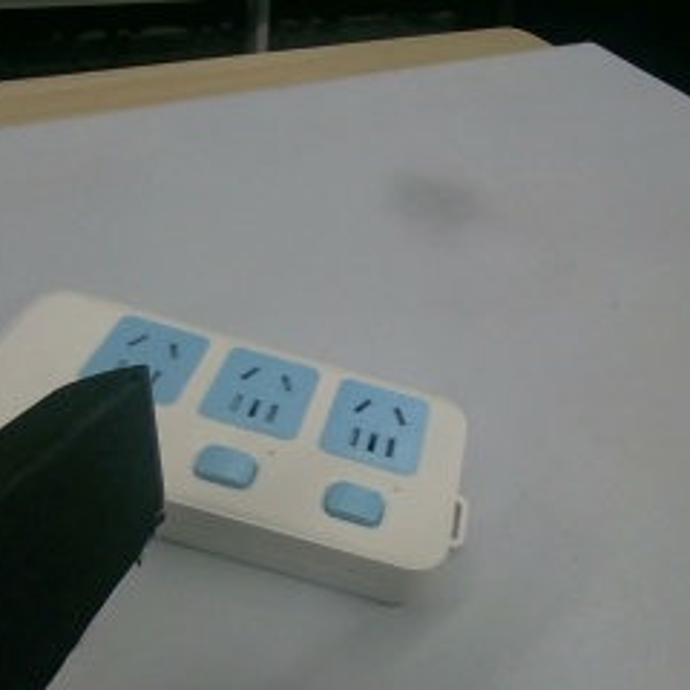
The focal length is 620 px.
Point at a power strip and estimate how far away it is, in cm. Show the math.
Pixel: (314, 452)
Edge pixels: (178, 538), (236, 340)
Size in the image = √((236 − 178)² + (538 − 340)²) = 206 px
Actual size ≈ 7.2 cm
Distance from the camera = focal length × actual size ÷ size in the image = 620 × 7.2 ÷ 206 = 21.7 cm
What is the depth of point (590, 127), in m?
0.508
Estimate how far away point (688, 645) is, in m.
0.217
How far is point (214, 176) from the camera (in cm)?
35.1
